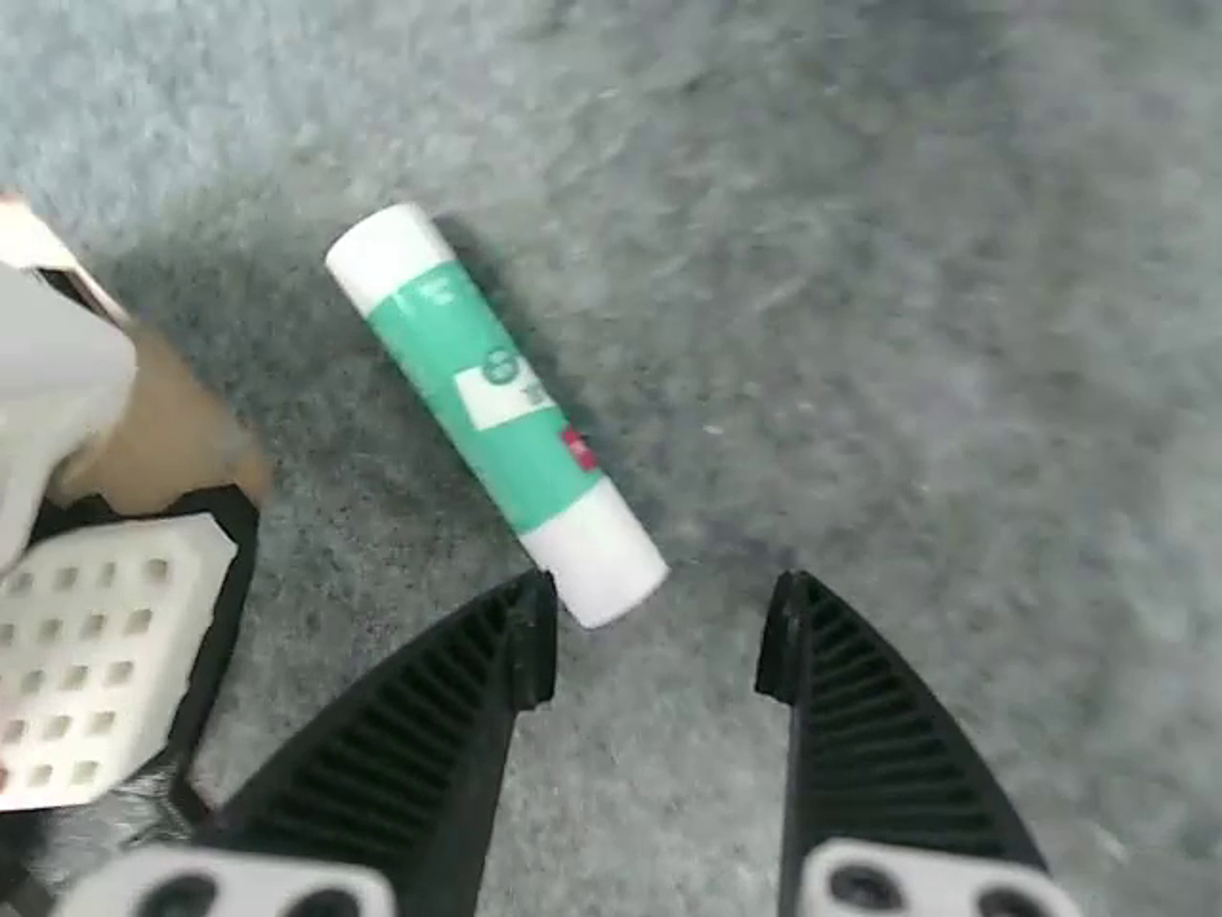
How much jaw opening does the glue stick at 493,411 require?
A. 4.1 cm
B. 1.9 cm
B
